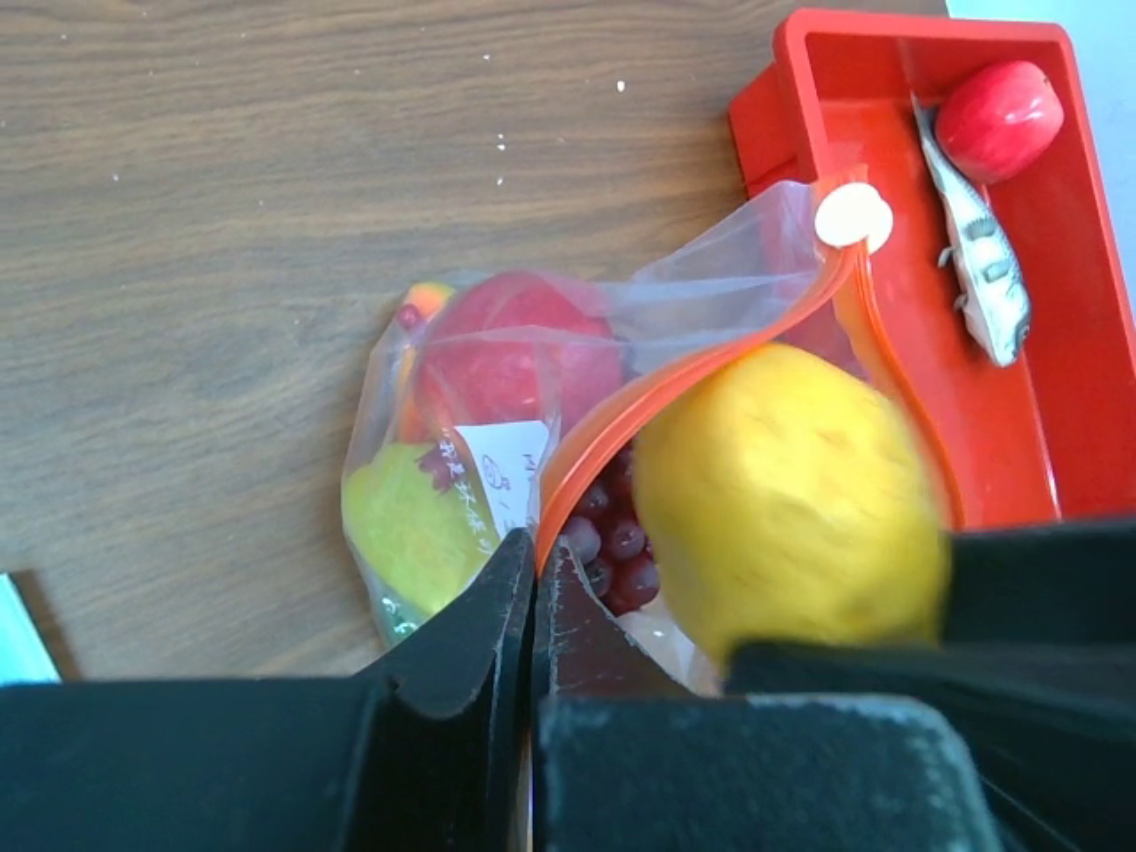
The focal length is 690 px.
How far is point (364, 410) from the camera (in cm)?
32.9
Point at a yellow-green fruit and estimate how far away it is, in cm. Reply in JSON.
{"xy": [787, 504], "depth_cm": 13.9}
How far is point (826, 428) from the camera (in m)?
0.145
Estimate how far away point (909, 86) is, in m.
0.501
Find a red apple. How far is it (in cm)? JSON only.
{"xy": [1003, 116], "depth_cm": 48.1}
